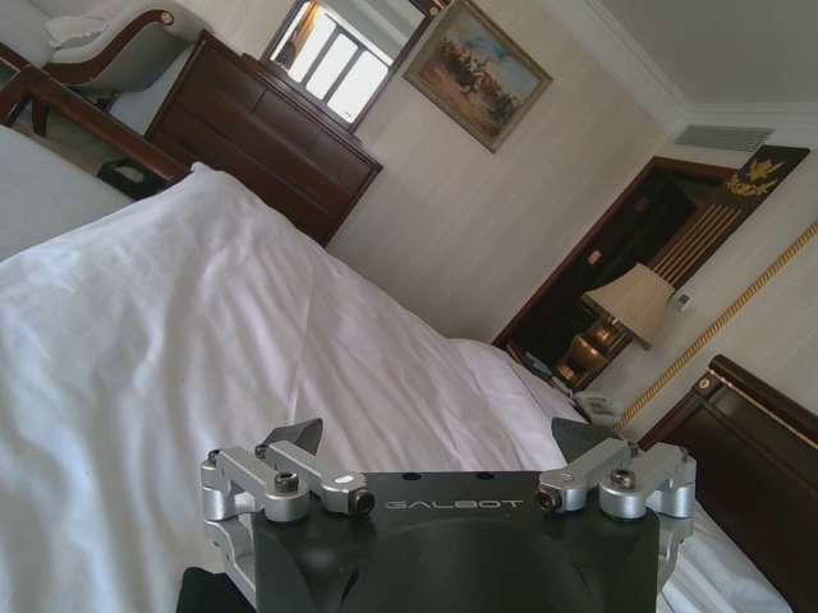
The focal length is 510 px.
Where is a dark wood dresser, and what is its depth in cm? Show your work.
Pixel: (228, 115)
Opposite edges: (174, 84), (361, 195)
Size in the image = √((361 − 174)² + (195 − 84)²) = 217 px
True size ≈ 115.2 cm
Distance = focal length × true size / size in the image = 510 × 115.2 / 217 = 270.7 cm
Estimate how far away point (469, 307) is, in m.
3.89
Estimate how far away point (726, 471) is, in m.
2.00
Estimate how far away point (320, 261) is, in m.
1.45
